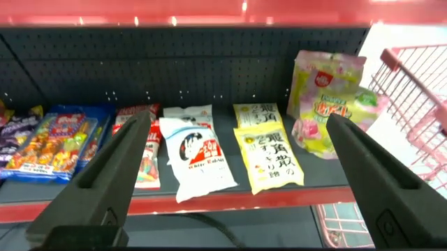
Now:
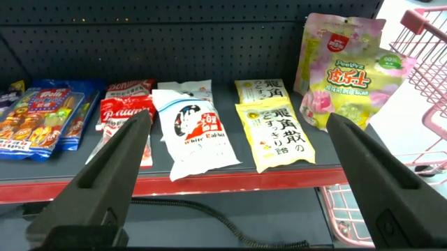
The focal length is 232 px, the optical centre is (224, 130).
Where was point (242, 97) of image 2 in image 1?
[239, 122]
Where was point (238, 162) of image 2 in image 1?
[236, 184]
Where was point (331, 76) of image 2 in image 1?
[318, 108]
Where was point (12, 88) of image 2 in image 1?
[31, 112]
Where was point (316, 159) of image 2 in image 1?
[304, 181]
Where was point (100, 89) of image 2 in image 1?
[111, 113]
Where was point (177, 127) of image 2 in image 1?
[182, 152]
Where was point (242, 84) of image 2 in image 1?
[239, 108]
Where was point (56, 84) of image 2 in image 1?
[71, 109]
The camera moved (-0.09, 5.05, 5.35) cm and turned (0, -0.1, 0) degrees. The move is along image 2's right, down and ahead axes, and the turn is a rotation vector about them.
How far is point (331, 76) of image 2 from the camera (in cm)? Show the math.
In image 1: (318, 108)
Lens distortion: small
Corrected for the turn = (318, 108) rotated by (0, 0.1, 0) degrees = (318, 108)
Disparity in y = 108 - 76 = 32 px
Pixels from centre = 108 - 130 = -22 px
Depth = (focal length * move down - pixels from centre * move ahead) / disparity = (232 * 5.05 - (-22) * 5.35) / 32 = (1171.6 - (-117.7)) / 32 = 1289.3 / 32 = 40.3 cm
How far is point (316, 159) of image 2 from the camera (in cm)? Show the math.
In image 1: (304, 181)
Lens distortion: small
Corrected for the turn = (304, 181) rotated by (0, 0.1, 0) degrees = (304, 181)
Disparity in y = 181 - 159 = 22 px
Pixels from centre = 181 - 130 = 51 px
Depth = (focal length * move down - pixels from centre * move ahead) / disparity = (232 * 5.05 - 51 * 5.35) / 22 = (1171.6 - 272.85) / 22 = 898.75 / 22 = 40.9 cm
